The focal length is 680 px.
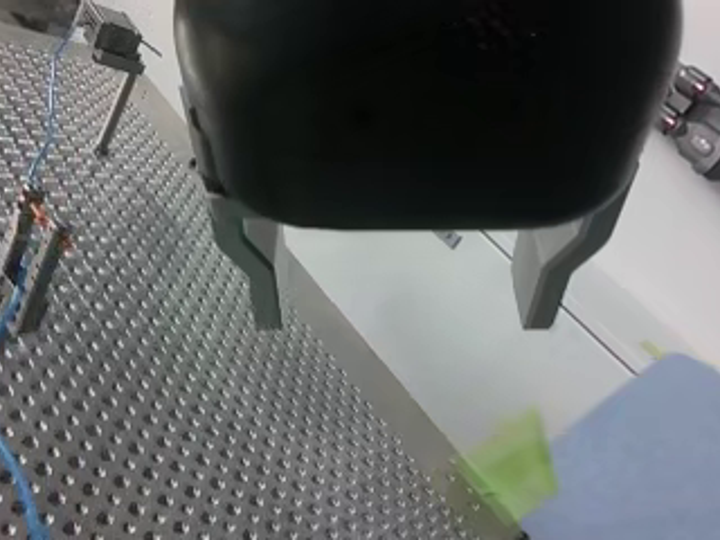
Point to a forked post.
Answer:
(34,241)

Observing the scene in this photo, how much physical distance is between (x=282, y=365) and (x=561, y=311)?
583mm

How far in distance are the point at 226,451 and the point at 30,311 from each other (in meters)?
0.201

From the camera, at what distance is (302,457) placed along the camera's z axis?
504mm

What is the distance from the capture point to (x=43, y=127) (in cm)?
68.0

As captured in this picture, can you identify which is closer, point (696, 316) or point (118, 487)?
point (118, 487)

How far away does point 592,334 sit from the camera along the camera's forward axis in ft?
3.290

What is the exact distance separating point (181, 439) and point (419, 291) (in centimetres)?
75.3

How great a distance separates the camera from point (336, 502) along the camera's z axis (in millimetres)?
487

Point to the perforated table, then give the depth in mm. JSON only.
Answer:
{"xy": [169, 428], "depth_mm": 457}

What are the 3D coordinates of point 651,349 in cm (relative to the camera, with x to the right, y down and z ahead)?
(42.2, 11.6, 99.7)

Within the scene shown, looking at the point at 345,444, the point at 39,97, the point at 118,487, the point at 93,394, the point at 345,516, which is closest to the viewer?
the point at 118,487

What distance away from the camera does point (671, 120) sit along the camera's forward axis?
1076 mm

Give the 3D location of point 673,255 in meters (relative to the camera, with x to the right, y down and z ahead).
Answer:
(0.491, -0.023, 1.083)

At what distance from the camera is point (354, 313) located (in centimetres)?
125.0

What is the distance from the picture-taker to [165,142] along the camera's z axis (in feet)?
2.639

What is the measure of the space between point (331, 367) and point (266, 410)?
108 millimetres

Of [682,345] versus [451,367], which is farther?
[451,367]

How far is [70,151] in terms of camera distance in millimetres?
671
